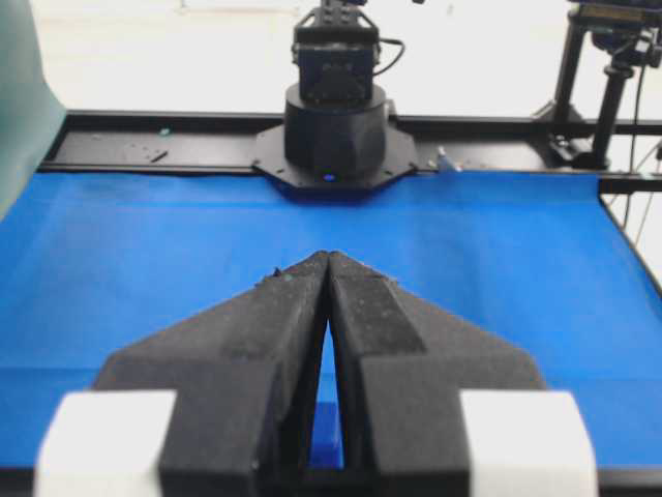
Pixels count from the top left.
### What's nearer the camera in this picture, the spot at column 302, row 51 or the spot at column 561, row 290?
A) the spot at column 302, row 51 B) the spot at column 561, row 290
B

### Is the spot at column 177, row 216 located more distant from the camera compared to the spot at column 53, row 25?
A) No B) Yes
A

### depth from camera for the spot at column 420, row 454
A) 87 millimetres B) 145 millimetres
A

